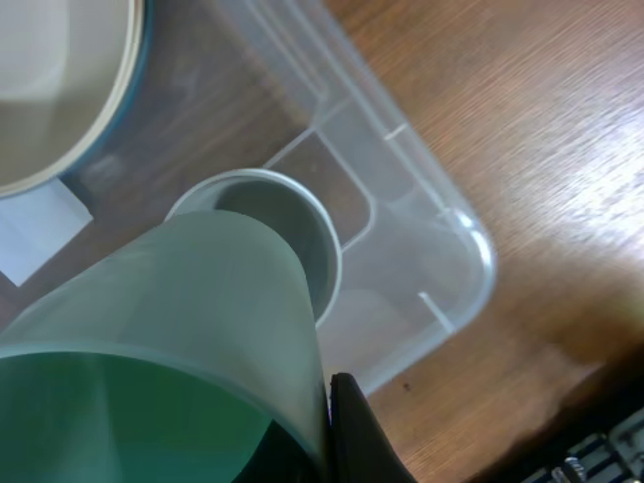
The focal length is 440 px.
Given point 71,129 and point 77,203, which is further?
point 77,203

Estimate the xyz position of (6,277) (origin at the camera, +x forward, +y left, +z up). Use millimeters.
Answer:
(286, 207, -23)

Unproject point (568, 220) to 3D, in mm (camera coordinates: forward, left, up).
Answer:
(300, -172, 15)

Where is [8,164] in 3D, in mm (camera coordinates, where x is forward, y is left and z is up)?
(228, 164, 40)

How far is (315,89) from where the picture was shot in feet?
0.891

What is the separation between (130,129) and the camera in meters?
0.269

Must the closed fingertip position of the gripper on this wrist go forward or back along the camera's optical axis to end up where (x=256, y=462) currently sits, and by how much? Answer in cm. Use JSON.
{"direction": "back", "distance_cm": 3.5}

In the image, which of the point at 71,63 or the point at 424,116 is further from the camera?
the point at 424,116

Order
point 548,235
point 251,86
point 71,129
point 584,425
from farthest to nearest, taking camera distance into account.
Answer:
point 584,425 > point 548,235 > point 251,86 > point 71,129

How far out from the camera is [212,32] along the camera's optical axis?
0.855 ft

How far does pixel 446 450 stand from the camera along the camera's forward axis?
1.099ft

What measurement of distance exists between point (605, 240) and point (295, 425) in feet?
1.032

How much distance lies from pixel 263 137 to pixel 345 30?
0.082 m

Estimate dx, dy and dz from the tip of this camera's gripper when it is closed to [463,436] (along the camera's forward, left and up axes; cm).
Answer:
(23.8, -10.9, -11.7)

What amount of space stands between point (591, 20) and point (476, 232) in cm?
15.1

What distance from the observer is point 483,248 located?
30.1 centimetres

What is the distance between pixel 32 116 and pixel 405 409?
31.0 cm

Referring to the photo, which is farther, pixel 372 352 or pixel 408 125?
pixel 372 352

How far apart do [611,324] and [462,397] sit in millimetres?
124

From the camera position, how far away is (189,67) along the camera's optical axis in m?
0.264

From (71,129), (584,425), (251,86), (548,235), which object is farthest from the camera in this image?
(584,425)

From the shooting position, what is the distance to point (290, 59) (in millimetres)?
267

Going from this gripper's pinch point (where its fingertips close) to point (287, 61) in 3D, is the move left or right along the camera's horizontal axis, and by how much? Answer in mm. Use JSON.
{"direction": "left", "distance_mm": 21}

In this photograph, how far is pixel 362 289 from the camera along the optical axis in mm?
302

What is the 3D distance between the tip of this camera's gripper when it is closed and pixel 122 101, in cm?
17.3

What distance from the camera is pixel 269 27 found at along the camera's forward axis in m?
0.262

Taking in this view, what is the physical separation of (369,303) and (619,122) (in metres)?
0.207
